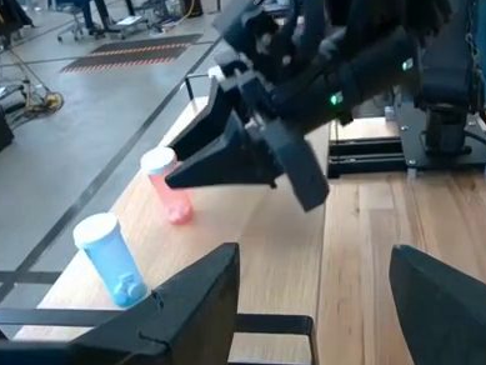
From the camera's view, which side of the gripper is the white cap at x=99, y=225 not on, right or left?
right
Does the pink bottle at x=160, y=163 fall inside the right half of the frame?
no
